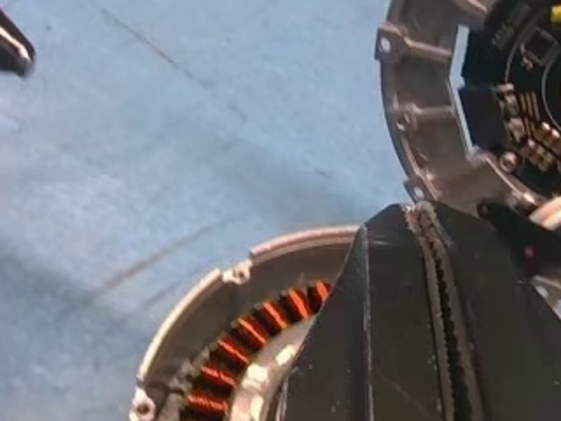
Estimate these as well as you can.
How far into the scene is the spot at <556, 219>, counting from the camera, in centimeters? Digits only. 14.0
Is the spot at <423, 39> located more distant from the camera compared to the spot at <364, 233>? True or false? True.
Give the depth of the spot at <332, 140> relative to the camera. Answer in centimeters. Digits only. 22.4
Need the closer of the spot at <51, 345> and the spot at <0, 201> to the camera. spot at <51, 345>
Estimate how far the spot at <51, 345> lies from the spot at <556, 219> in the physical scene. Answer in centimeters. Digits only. 11.6
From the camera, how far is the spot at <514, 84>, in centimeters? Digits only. 13.7
